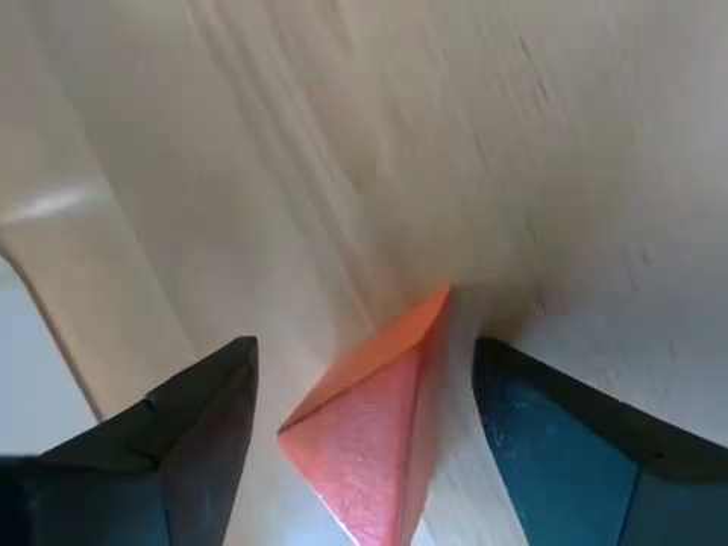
[request] Report the depth value at the red wedge near (366, 410).
(A) 79 millimetres
(B) 148 millimetres
[reply] (A) 79 millimetres
[request] Pick the farther one: the spot at (184, 252) or the spot at (574, 141).
(A) the spot at (574, 141)
(B) the spot at (184, 252)
[reply] (B) the spot at (184, 252)
[request] Compare the depth of the spot at (96, 247) and the spot at (716, 276); which is closer to the camera?
(A) the spot at (96, 247)
(B) the spot at (716, 276)
[reply] (B) the spot at (716, 276)
[request] Tell me how far it is between the red wedge near (366, 410) and the spot at (82, 210).
(A) 63 millimetres
(B) 100 millimetres
[reply] (B) 100 millimetres
